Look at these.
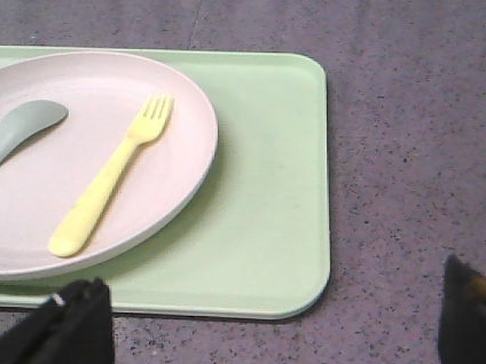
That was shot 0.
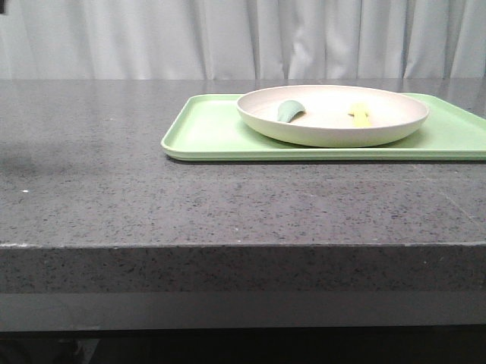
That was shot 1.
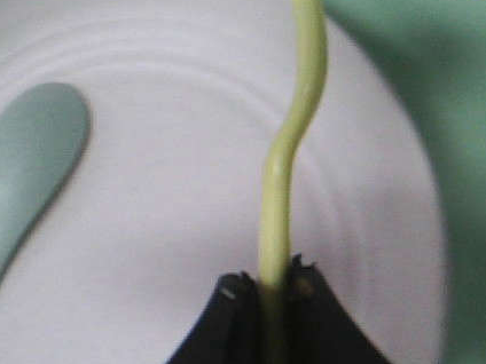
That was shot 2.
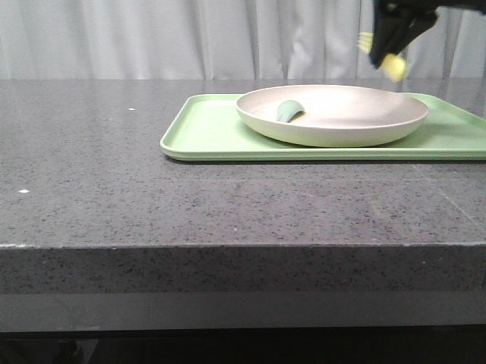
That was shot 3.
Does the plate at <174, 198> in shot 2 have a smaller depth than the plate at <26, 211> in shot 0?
yes

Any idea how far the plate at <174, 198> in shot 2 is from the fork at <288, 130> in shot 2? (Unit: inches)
3.8

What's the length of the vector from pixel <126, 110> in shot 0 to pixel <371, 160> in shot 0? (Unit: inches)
7.9

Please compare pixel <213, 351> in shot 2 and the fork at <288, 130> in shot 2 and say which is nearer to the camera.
pixel <213, 351> in shot 2

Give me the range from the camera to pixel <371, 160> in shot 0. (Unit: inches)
16.3

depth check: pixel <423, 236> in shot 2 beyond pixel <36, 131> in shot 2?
no

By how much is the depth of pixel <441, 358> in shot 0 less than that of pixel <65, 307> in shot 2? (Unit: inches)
3.9

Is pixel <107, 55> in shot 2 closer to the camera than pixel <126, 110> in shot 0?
yes

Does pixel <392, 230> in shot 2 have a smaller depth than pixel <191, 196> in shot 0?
yes

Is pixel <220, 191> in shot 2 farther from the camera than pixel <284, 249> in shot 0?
no

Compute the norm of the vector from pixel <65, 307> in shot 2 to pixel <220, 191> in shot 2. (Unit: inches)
2.8

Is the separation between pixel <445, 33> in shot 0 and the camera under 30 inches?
yes

